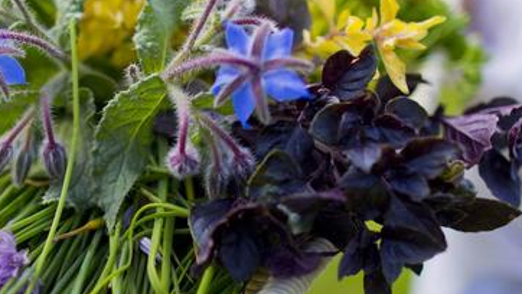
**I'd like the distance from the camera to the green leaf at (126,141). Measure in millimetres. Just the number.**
570

